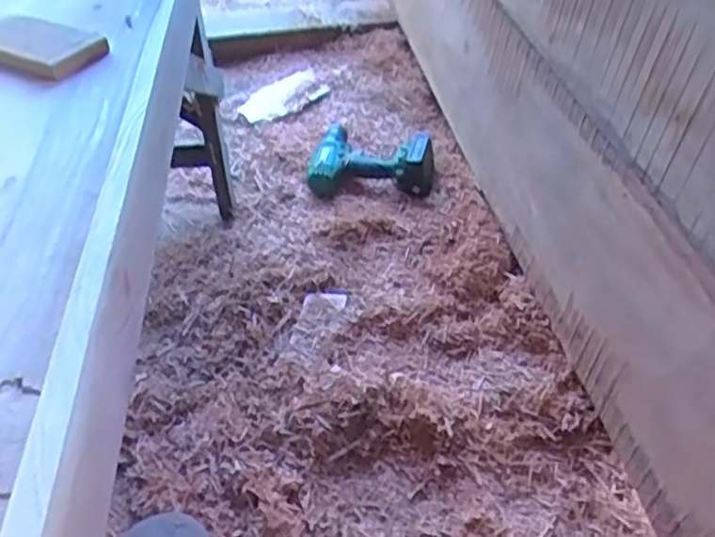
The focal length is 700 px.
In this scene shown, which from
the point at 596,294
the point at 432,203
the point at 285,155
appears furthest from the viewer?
the point at 285,155

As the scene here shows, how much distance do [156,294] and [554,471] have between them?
60.7 centimetres

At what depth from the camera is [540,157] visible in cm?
85.9

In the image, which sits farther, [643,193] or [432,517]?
[432,517]

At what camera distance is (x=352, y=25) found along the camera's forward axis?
1.473 metres

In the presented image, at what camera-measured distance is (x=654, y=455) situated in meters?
0.663

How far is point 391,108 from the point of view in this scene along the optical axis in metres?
1.320

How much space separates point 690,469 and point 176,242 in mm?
814

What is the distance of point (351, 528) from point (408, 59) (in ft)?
3.042

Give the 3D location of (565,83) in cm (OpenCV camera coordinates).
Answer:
(23.4, -20.7, 78.2)

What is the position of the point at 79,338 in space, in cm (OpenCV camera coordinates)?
(-11.3, 2.9, 28.4)

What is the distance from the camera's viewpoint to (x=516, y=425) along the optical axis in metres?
0.804

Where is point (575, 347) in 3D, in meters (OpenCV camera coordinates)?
(0.252, 0.091, 0.808)

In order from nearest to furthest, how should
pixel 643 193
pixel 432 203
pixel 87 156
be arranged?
pixel 87 156
pixel 643 193
pixel 432 203

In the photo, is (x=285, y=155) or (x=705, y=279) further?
(x=285, y=155)

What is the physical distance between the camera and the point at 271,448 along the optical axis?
791mm

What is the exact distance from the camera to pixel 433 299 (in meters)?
0.955

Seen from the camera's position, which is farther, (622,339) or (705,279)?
(622,339)

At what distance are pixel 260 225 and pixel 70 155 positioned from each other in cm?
66.0

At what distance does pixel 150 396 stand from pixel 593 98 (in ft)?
2.051

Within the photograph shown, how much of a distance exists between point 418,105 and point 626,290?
688 millimetres

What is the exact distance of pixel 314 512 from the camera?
0.737m

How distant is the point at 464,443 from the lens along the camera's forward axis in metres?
0.791
